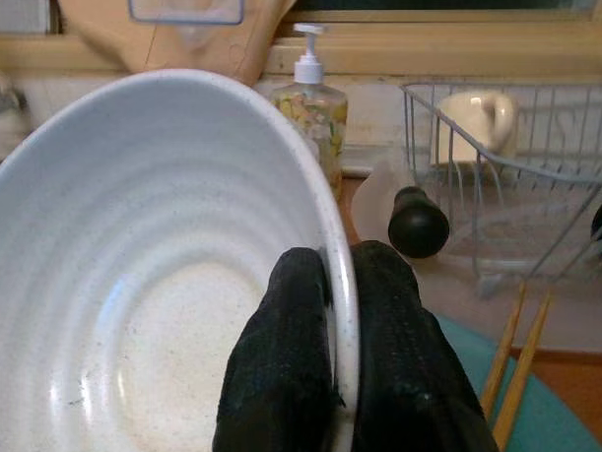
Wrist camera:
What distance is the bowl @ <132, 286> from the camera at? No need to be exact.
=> 16 cm
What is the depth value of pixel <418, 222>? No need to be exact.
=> 30 cm
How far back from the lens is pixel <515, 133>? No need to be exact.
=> 37 cm
